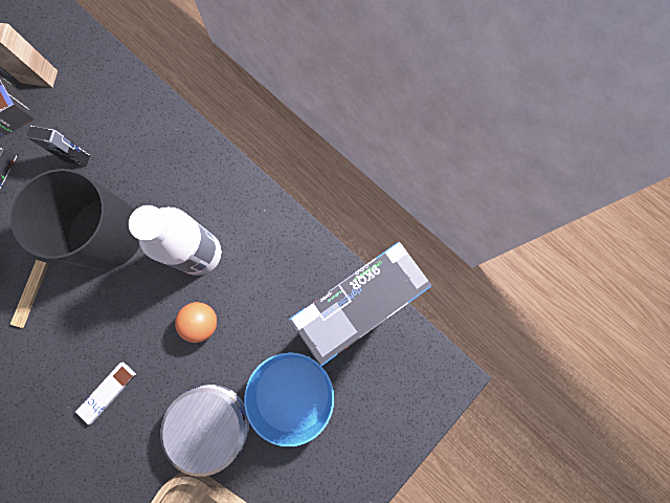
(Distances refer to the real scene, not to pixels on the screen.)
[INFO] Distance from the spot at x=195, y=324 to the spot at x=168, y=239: 4.3 inches
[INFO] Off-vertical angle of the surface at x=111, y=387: 89°
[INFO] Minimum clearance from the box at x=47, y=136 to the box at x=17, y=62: 3.5 inches
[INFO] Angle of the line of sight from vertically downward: 10°
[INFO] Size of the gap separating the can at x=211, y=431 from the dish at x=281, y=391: 0.3 inches
